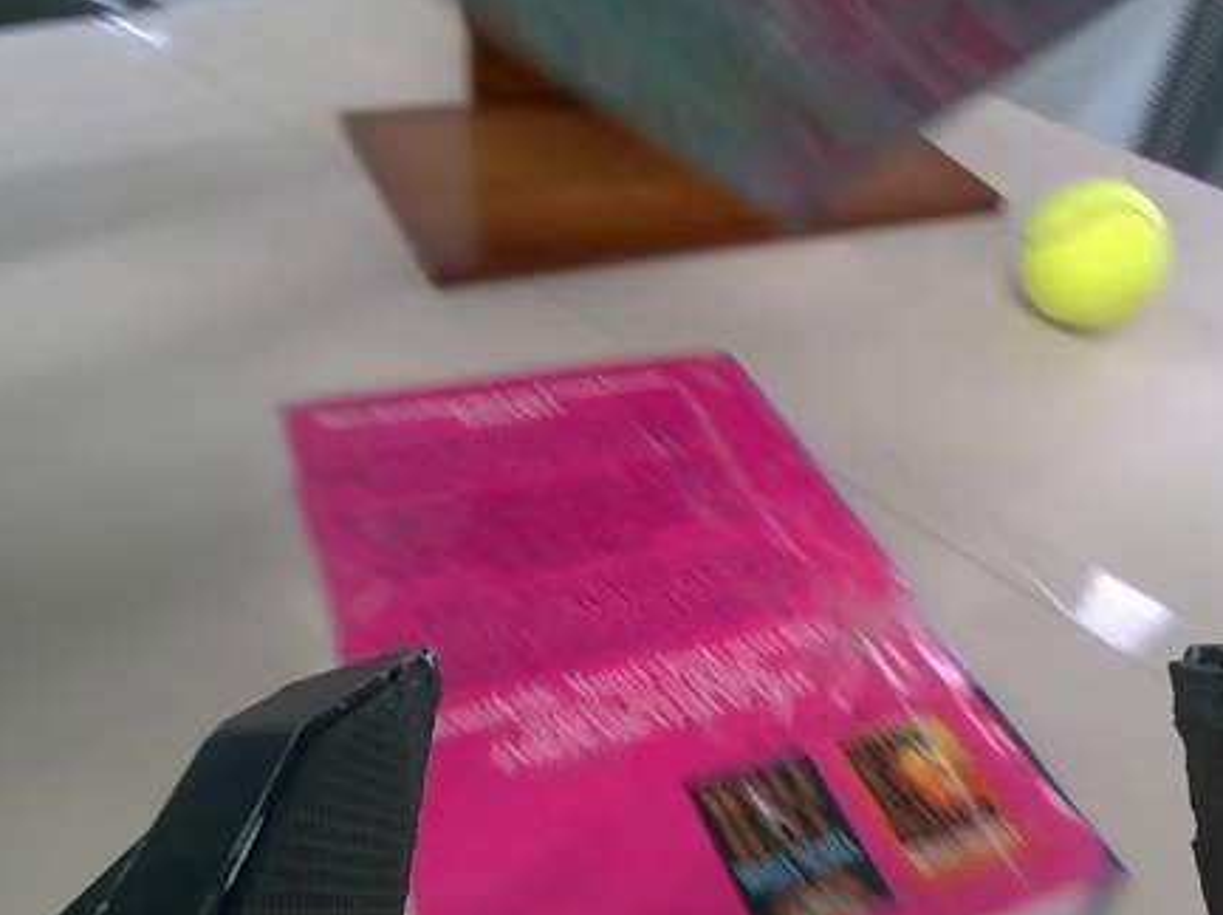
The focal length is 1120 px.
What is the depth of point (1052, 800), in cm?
26.2
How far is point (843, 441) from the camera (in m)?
0.40
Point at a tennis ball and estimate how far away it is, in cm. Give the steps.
Location: (1097, 252)
Edges: (1018, 255), (1173, 255)
Span in the image = 1173 - 1018 = 155 px
True span ≈ 6.1 cm
Distance from the camera = focal length * true span / span in the image = 1120 * 6.1 / 155 = 44.1 cm
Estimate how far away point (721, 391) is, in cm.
37.4
